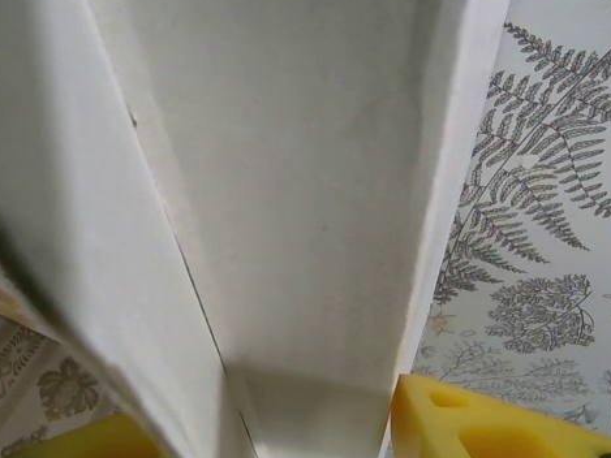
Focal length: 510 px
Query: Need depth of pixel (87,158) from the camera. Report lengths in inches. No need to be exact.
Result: Depth: 2 in.
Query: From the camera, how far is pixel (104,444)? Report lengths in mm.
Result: 72 mm or so.
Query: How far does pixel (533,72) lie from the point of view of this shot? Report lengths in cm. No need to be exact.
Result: 16 cm, roughly.
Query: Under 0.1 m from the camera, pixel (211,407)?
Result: Yes
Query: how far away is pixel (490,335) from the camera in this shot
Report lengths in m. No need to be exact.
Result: Approximately 0.28 m.
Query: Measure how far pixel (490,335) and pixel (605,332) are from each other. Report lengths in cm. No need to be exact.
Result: Somewhere around 6 cm.
